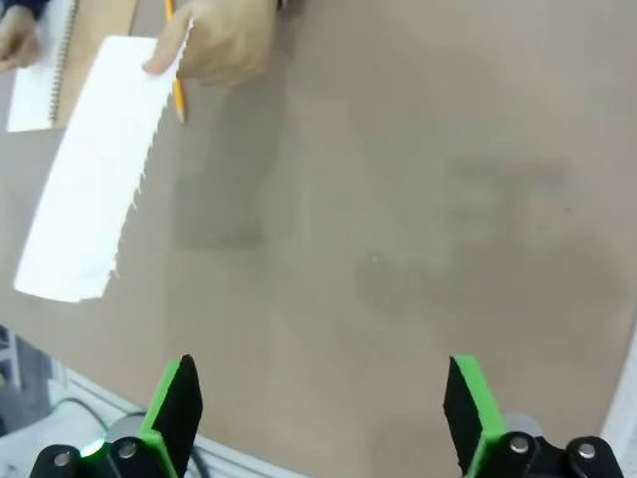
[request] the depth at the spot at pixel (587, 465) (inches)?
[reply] Its depth is about 3.0 inches.
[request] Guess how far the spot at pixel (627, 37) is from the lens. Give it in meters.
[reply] The spot at pixel (627, 37) sits about 0.268 meters away.
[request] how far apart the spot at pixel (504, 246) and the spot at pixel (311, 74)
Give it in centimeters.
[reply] Estimated: 22.1 centimeters.
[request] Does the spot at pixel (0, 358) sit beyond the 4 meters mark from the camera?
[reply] nope
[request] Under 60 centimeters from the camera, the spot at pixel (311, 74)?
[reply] yep
